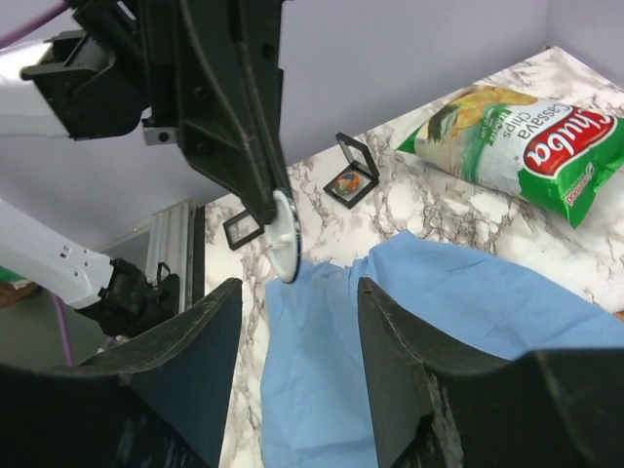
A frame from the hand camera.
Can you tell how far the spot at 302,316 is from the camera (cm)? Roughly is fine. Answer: around 46 centimeters
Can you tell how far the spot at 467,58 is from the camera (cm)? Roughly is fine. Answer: around 69 centimeters
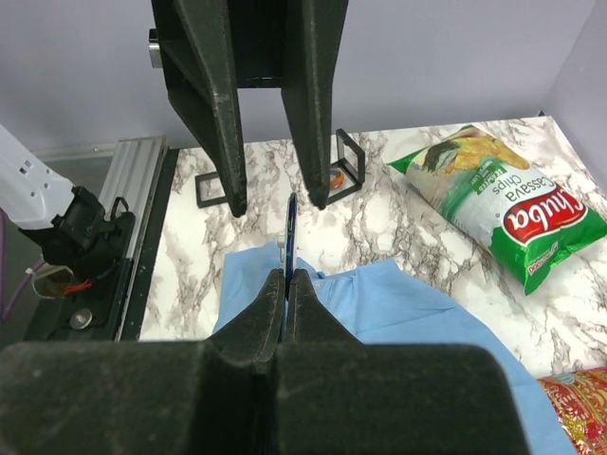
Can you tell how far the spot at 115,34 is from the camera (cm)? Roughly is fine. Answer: around 57 centimeters
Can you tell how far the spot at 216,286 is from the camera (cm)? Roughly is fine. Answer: around 54 centimeters
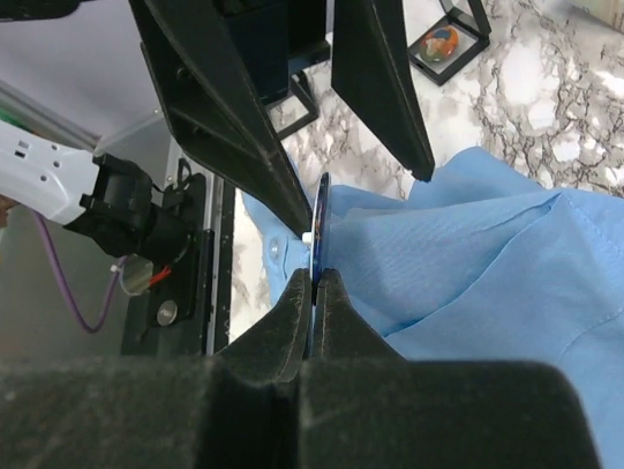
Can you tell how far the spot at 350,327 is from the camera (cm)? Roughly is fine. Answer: around 10 centimeters
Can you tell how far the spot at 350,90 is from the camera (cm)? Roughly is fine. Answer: around 21 centimeters
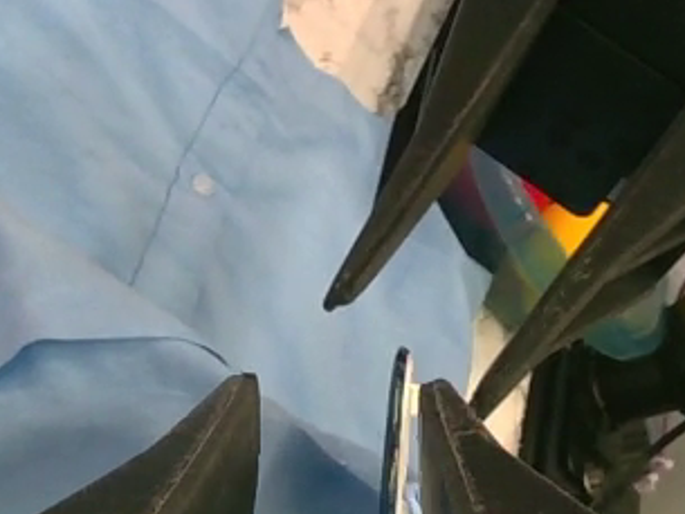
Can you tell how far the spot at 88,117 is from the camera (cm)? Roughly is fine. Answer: around 37 centimeters
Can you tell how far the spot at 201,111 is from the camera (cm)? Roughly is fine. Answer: around 43 centimeters
